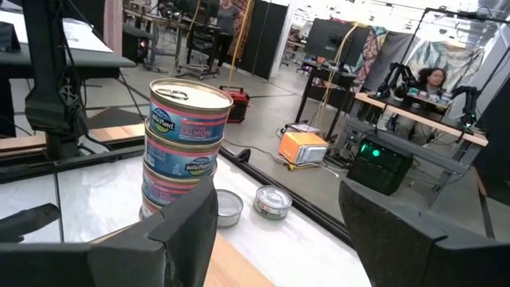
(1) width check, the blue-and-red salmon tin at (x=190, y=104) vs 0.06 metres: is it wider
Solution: Yep.
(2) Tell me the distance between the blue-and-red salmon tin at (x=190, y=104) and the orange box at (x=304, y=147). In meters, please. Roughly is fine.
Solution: 2.5 metres.
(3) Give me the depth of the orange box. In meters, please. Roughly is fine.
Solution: 2.7 metres.
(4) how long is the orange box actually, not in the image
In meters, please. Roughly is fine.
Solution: 0.5 metres.
